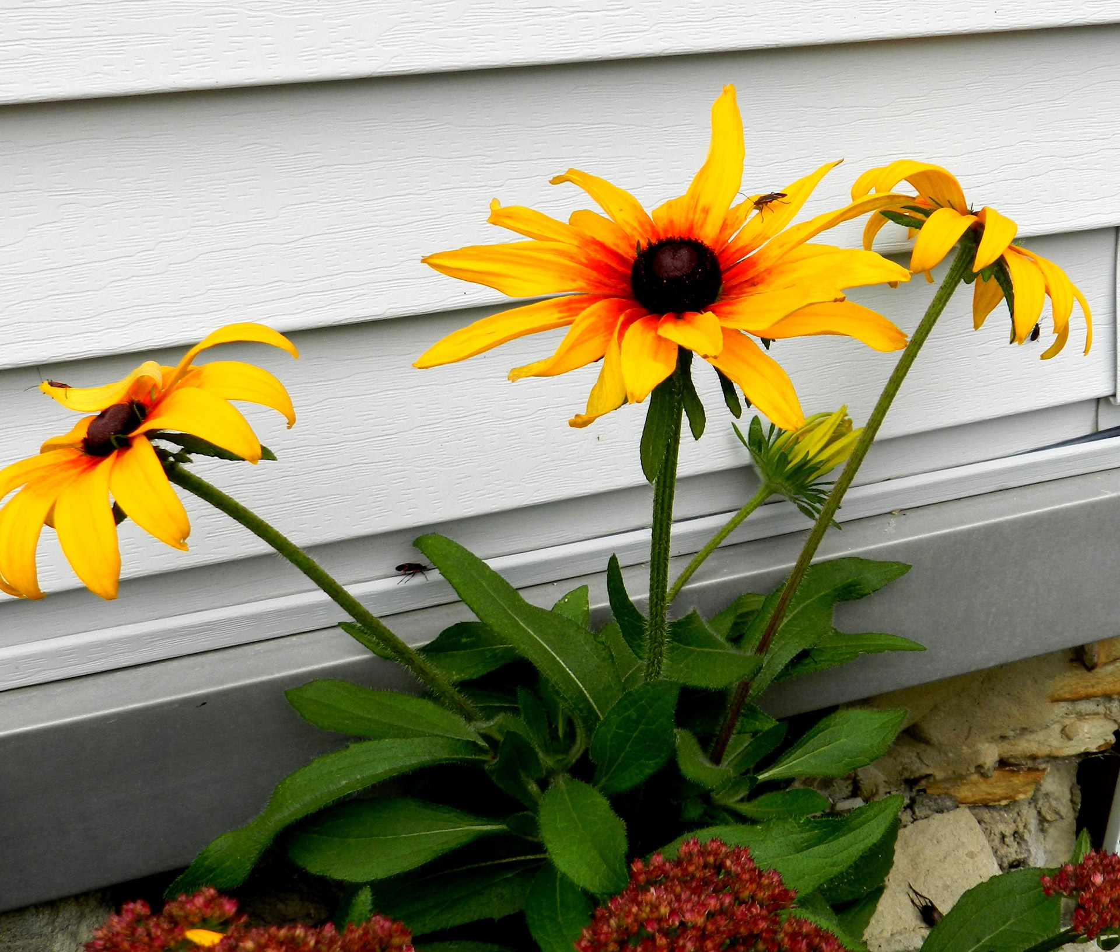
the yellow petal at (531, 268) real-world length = 4 centimetres
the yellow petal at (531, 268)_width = 1 centimetre
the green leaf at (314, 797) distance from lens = 33 centimetres
